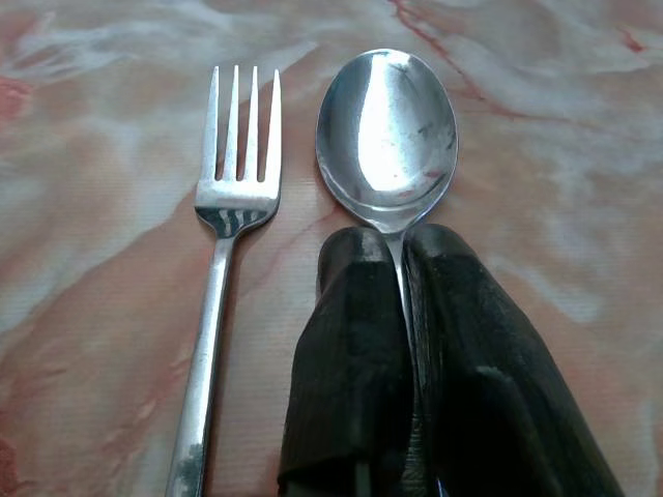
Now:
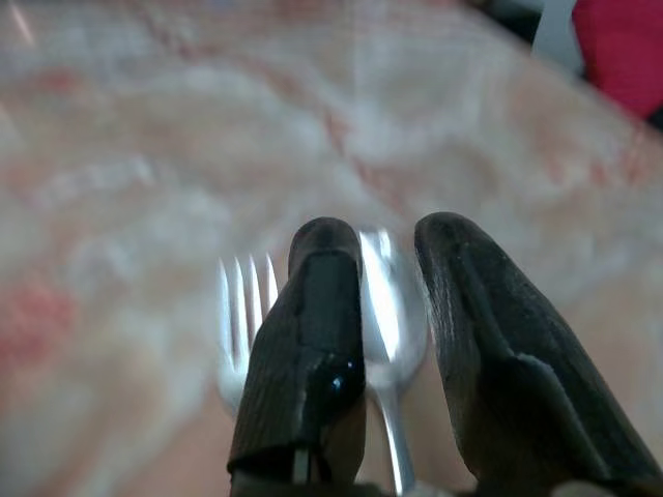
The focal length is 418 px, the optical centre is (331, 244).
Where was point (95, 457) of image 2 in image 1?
[38, 256]
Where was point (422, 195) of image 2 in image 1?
[469, 38]
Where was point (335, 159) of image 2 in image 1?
out of view
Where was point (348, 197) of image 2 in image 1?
[379, 26]
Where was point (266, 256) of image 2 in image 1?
[274, 73]
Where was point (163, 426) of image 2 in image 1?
[125, 235]
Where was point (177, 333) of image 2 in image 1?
[153, 140]
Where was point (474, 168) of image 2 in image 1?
[536, 19]
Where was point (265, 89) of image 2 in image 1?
out of view
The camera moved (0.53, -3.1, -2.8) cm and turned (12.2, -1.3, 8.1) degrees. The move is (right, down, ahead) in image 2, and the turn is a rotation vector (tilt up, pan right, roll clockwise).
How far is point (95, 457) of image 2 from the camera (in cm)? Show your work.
Match in image 1: (38, 256)
Lens distortion: small
With the camera's turn undone = (38, 256) rotated by (-12.2, 1.3, -8.1) degrees = (52, 388)
Parallax in y = 388 - 457 = -69 px
Pixels from centre = 388 - 244 = 144 px
Depth = (focal length * move down - pixels from centre * move ahead) / parallax = (418 * (-3.1) - 144 * (-2.8)) / (-69) = (-1295.8 - (-403.2)) / (-69) = -892.6 / (-69) = 12.9 cm
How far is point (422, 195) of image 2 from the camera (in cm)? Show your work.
Match in image 1: (469, 38)
Lens distortion: small
With the camera's turn undone = (469, 38) rotated by (-12.2, 1.3, -8.1) degrees = (446, 122)
Parallax in y = 122 - 195 = -73 px
Pixels from centre = 122 - 244 = -122 px
Depth = (focal length * move down - pixels from centre * move ahead) / parallax = (418 * (-3.1) - (-122) * (-2.8)) / (-73) = (-1295.8 - 341.6) / (-73) = -1637.4 / (-73) = 22.4 cm
